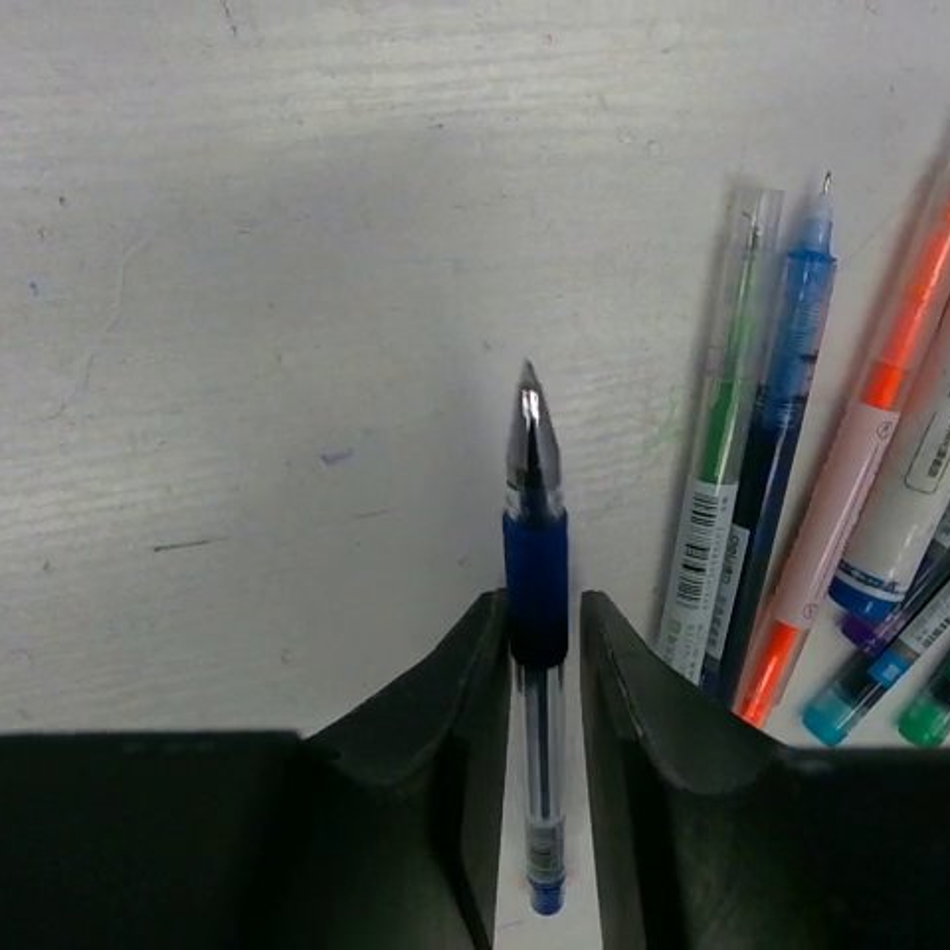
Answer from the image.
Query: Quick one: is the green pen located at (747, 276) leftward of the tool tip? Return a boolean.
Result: False
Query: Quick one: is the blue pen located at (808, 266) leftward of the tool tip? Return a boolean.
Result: False
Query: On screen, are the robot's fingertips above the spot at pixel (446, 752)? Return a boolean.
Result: True
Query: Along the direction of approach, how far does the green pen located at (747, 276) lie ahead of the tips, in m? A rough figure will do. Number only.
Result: 0.04
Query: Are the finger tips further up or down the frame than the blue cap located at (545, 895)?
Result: Up
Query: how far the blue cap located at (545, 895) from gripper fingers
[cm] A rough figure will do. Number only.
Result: 8
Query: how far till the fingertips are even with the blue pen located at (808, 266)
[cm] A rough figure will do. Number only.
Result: 4
